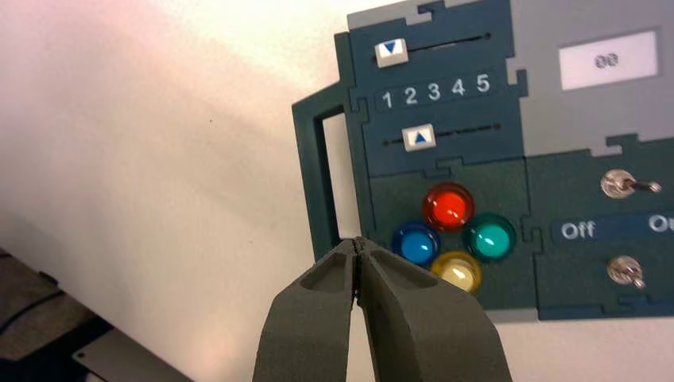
**Question:** Estimate the red button's real width, not how big it looks in the image. Tell me briefly.
**Answer:** I'd put it at 32 millimetres.

**Question:** dist the bottom slider near x=420, y=137 to the red button near x=448, y=207? Tell me briefly.
**Answer:** I get 48 millimetres.

**Question:** Estimate how far from the lens the bottom slider is. Tell me briefly.
**Answer:** That's 208 millimetres.

